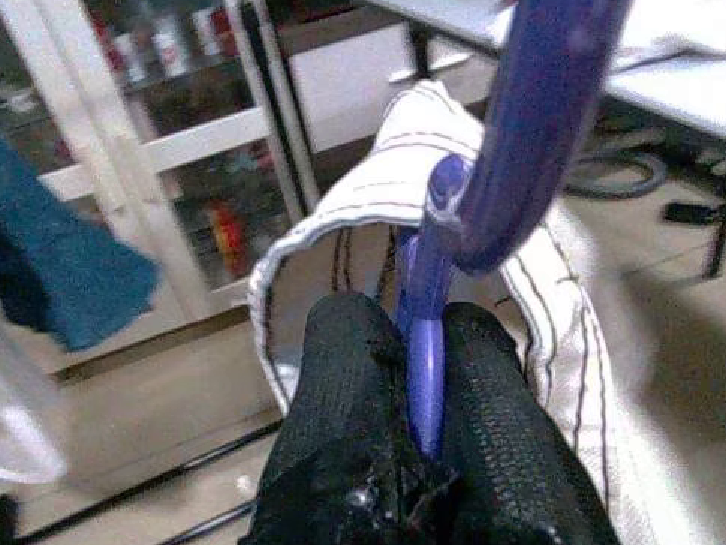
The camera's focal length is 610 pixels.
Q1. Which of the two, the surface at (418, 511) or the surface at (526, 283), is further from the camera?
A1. surface at (526, 283)

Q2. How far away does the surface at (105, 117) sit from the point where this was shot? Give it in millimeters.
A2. 1101

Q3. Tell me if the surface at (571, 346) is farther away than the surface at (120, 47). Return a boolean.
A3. False

